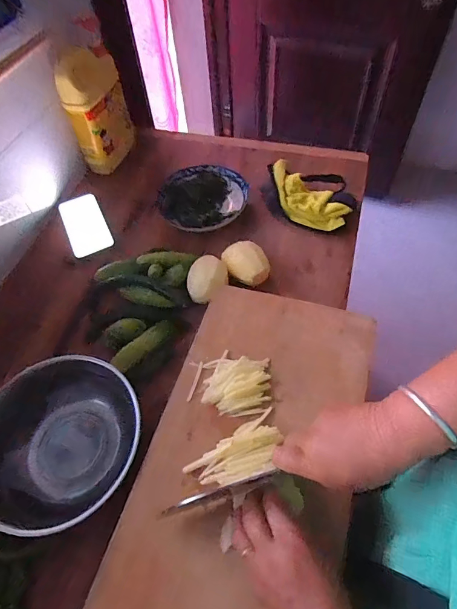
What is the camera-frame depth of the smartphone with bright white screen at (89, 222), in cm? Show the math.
Opposite edges: (74, 198), (95, 253)
Physical size across the line of sight ≈ 11.6 cm
Size in the image = √((95 - 74)² + (253 - 198)²) = 59 px
Focal length ≈ 380 px
Depth = focal length · physical size / size in the image = 380 · 11.6 / 59 = 74.7 cm
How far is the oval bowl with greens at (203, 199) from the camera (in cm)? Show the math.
Opposite edges: (157, 199), (248, 199)
Physical size across the line of sight ≈ 17.8 cm
Size in the image = 248 - 157 = 91 px
Depth = focal length · physical size / size in the image = 380 · 17.8 / 91 = 74.3 cm
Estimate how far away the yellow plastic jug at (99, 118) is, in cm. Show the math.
Opposite edges: (74, 47), (115, 170)
Physical size across the line of sight ≈ 26.6 cm
Size in the image = √((115 - 74)² + (170 - 47)²) = 130 px
Depth = focal length · physical size / size in the image = 380 · 26.6 / 130 = 77.8 cm
